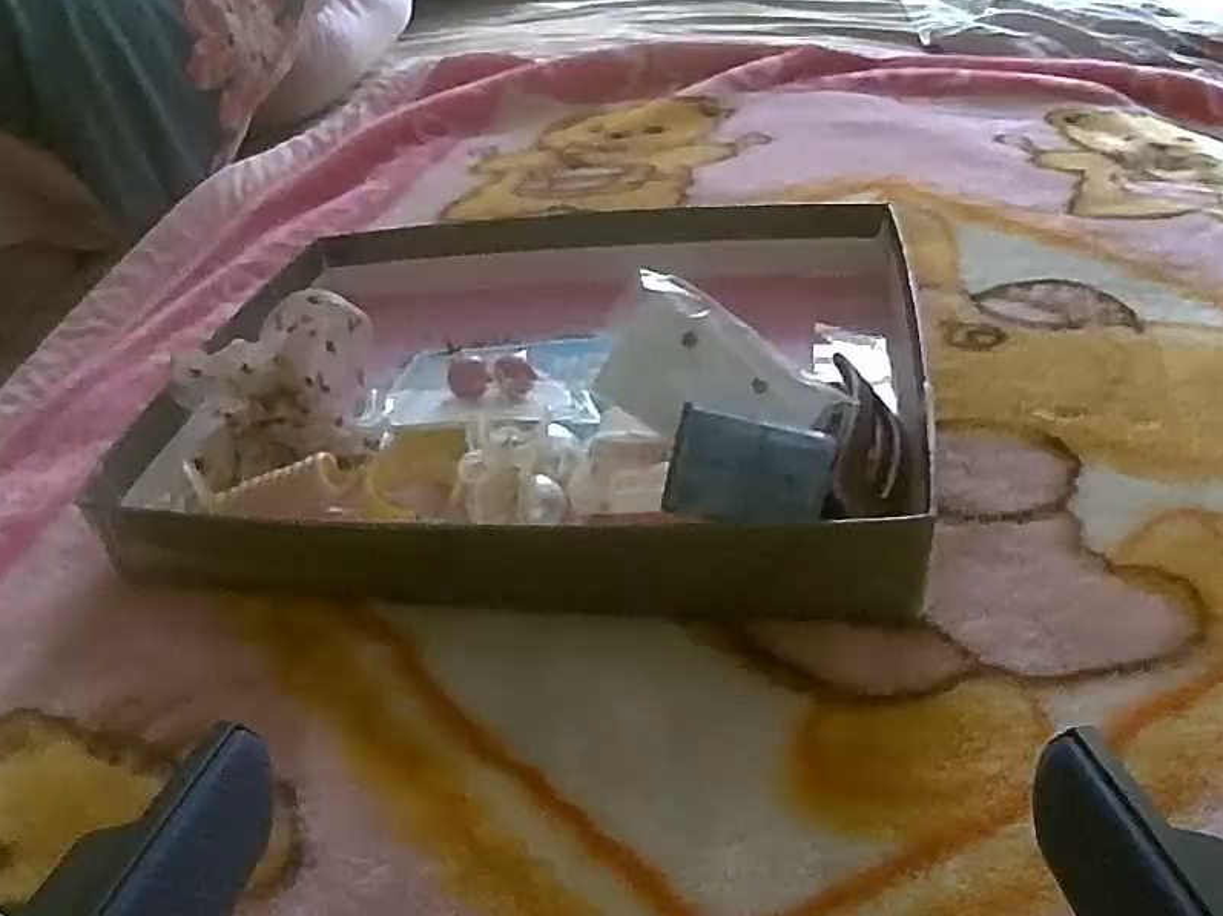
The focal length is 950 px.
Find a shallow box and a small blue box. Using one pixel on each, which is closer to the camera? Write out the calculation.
Shallow box: pixel (784, 267), depth: about 44.3 cm
Small blue box: pixel (734, 468), depth: about 25.8 cm
Depths: 25.8 < 44.3
Answer: small blue box
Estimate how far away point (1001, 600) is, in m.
0.275
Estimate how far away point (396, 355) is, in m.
0.430
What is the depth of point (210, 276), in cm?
55.1
